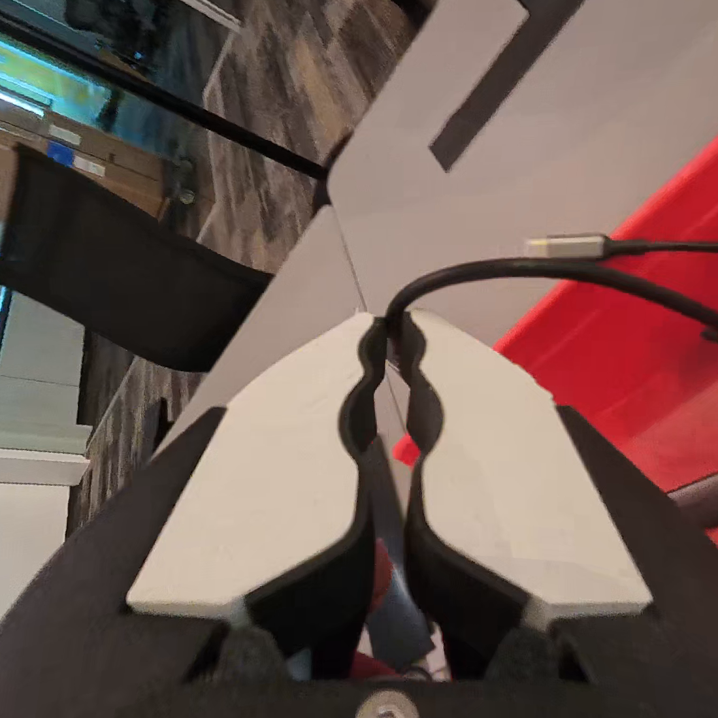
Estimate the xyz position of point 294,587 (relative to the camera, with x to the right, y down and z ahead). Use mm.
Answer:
(-8, 28, 66)

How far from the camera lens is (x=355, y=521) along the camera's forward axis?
2.88 inches

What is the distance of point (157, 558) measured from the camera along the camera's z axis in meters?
0.070

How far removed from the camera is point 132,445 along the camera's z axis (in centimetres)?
373.8

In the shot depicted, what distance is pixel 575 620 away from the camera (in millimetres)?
60

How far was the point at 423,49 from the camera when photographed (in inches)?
20.75

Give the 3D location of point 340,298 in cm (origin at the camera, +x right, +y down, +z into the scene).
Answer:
(-1.9, -6.6, 57.4)

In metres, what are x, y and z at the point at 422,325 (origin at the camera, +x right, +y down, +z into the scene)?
(0.014, -0.008, 0.117)

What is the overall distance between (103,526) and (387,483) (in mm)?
395

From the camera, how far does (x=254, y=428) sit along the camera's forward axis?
0.296ft

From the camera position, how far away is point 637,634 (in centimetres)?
5.8

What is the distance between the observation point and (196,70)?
436.7 centimetres

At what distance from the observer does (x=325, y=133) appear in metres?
2.269
